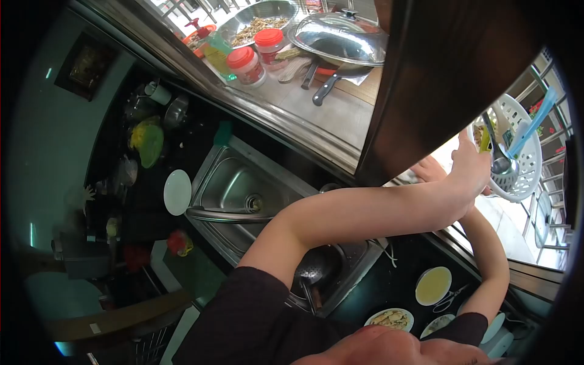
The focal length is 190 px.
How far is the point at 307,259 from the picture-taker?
677mm

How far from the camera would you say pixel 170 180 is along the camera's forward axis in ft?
2.645

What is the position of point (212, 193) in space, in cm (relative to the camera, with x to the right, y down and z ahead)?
(-39.3, 5.8, 84.6)

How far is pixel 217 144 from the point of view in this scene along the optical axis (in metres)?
0.793

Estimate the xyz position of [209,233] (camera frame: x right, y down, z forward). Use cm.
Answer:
(-37.7, 23.4, 75.5)

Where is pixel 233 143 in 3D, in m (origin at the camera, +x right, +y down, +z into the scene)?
(-0.262, -0.168, 0.779)

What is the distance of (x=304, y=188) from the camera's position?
67.0cm

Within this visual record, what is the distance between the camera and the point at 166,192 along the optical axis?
0.815m

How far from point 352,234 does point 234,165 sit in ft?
2.559

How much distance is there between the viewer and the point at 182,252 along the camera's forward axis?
4.489ft

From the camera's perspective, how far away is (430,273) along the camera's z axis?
0.438 metres

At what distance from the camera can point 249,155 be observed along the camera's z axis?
0.742 metres

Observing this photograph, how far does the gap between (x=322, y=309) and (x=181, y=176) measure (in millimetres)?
843

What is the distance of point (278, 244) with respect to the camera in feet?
0.734

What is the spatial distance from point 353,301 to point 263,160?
63.1 cm
